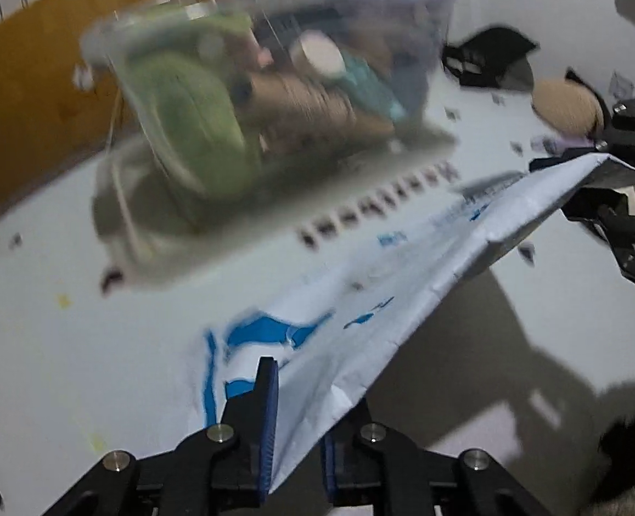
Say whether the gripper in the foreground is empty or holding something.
Holding something
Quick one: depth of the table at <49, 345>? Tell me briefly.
Around 24.0 cm.
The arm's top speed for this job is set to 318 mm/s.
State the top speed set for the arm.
The arm's top speed is set to 318 mm/s.
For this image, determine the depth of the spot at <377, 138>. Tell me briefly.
Maybe 37.9 cm.
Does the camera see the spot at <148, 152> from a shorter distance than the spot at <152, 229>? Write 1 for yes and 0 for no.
0
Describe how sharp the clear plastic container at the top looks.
Blurry
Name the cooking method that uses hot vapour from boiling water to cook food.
Steaming
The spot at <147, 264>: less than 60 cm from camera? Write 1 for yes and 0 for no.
1
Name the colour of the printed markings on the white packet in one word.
Blue
